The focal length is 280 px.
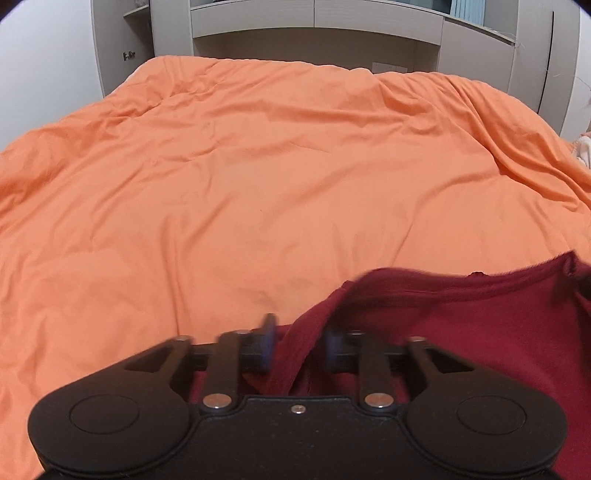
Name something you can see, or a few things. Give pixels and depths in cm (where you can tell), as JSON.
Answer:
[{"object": "dark red garment", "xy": [461, 332]}, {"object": "rumpled orange duvet", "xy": [240, 184], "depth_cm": 37.6}]

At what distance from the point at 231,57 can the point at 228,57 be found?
26mm

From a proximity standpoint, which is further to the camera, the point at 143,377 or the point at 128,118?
the point at 128,118

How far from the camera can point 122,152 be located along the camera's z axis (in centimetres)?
47.0

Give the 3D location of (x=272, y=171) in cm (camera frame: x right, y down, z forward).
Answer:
(-3.9, -12.3, 39.7)

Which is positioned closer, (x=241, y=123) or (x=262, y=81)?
(x=241, y=123)

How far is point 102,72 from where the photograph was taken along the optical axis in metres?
1.07

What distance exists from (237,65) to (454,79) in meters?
0.66

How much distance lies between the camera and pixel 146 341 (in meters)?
0.21

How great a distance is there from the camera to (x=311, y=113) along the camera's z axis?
0.54 metres

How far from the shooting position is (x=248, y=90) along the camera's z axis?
654 mm

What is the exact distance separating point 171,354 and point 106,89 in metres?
1.88

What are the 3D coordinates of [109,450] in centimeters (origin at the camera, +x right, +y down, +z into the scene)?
(-3.9, 4.0, 3.5)

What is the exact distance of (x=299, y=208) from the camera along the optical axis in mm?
334

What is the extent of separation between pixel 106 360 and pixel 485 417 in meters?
0.27

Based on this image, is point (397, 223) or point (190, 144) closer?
point (397, 223)

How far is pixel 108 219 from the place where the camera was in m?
0.32

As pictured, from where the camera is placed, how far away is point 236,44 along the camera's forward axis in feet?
4.38
